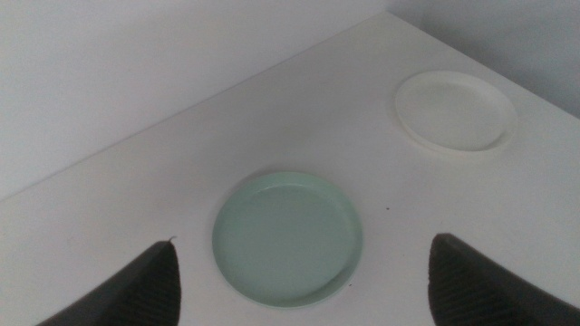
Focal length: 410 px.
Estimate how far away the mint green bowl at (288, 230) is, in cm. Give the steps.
Real span ≈ 18.9 cm
Edges: (213, 239), (362, 239)
Apparent span = 362 − 213 = 149 px
Depth = focal length × real span / apparent span = 410 × 18.9 / 149 = 52.0 cm
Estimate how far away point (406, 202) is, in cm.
57.2
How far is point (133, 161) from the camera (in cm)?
63.3
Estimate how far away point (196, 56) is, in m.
0.661
